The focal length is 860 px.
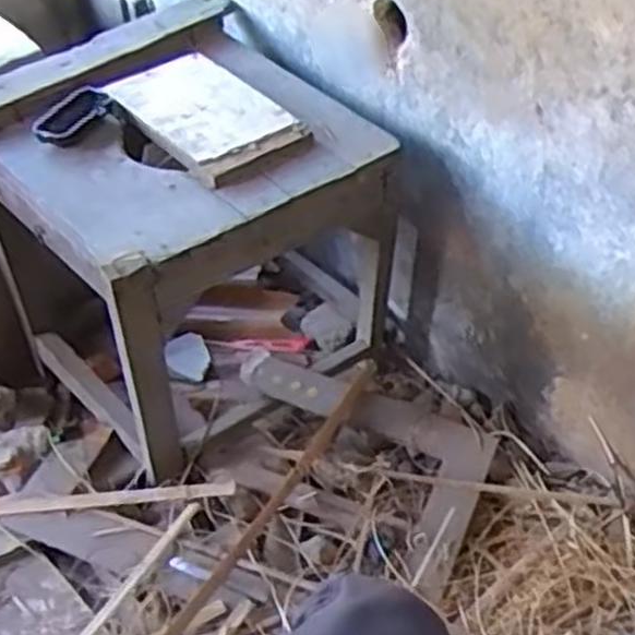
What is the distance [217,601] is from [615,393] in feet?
1.934

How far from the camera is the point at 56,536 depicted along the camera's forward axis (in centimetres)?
117.0

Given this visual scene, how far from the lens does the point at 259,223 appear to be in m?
1.030

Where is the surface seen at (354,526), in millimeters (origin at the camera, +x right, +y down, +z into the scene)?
(50, 284, 1156)

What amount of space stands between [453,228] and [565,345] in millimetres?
228

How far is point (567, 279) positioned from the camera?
109.0 centimetres

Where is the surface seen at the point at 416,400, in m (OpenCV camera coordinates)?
(0.159, 0.134, 1.373)

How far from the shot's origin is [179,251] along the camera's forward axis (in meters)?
0.992

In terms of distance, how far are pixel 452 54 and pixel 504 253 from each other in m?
0.269

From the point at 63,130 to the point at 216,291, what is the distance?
45.5cm

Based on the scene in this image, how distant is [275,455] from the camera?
1.244 m

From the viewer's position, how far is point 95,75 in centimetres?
121.6

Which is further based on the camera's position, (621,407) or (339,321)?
(339,321)

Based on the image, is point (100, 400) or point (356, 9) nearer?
point (356, 9)

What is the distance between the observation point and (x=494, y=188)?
1120mm

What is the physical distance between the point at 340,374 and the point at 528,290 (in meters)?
0.340

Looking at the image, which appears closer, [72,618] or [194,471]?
[72,618]

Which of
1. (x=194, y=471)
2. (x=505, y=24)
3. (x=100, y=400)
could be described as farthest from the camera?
(x=100, y=400)

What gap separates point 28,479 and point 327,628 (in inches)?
32.72

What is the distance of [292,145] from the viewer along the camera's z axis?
1120 mm

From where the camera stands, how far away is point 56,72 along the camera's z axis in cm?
121.6

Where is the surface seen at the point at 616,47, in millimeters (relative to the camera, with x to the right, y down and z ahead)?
(305, -274, 886)

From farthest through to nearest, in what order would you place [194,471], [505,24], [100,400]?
[100,400] → [194,471] → [505,24]
